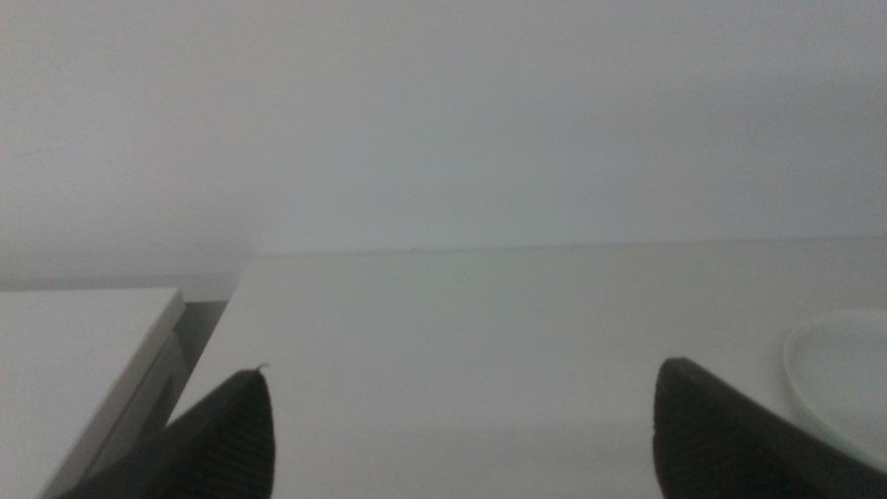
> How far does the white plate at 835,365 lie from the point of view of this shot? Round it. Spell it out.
Forty-eight centimetres
